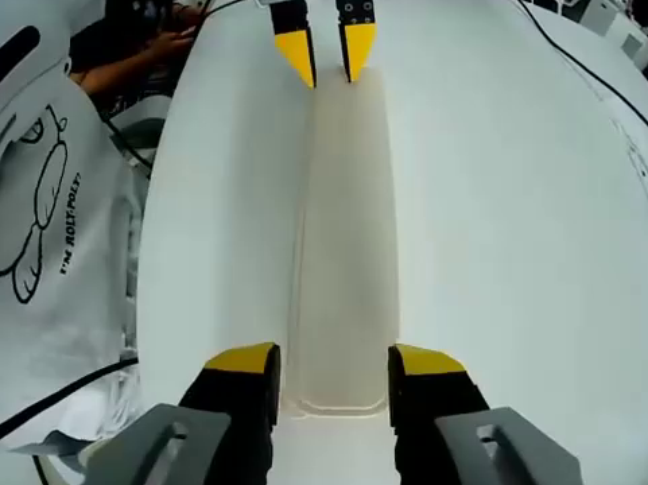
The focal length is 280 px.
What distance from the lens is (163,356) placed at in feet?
0.508

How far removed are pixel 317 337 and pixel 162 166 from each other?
0.183 m

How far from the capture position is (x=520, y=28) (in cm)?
28.2

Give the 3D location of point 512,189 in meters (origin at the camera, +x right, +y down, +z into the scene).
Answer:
(0.148, -0.039, 0.185)

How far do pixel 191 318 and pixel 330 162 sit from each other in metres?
0.129

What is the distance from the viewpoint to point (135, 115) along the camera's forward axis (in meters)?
0.330

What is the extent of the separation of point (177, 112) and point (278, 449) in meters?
0.281

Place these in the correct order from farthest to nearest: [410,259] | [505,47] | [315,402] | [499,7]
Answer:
[499,7] > [505,47] > [410,259] > [315,402]

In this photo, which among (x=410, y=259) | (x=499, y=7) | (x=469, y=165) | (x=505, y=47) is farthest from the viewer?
(x=499, y=7)

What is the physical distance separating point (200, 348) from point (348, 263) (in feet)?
0.350

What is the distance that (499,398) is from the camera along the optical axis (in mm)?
138

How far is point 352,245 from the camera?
14.1cm

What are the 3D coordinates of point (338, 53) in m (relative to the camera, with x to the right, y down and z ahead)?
(0.013, -0.190, 0.241)

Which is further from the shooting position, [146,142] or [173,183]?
[146,142]

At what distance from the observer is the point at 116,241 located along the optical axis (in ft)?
0.605

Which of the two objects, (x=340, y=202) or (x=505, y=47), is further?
(x=505, y=47)

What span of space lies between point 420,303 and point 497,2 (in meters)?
0.585

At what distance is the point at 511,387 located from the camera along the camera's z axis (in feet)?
0.457

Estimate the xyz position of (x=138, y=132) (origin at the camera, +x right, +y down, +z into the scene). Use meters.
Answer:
(-0.281, -0.156, 0.336)

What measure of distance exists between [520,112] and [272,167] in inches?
9.67

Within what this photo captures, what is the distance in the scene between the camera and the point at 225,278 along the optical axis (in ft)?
0.562

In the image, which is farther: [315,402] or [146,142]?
[146,142]

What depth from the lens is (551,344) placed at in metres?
0.145
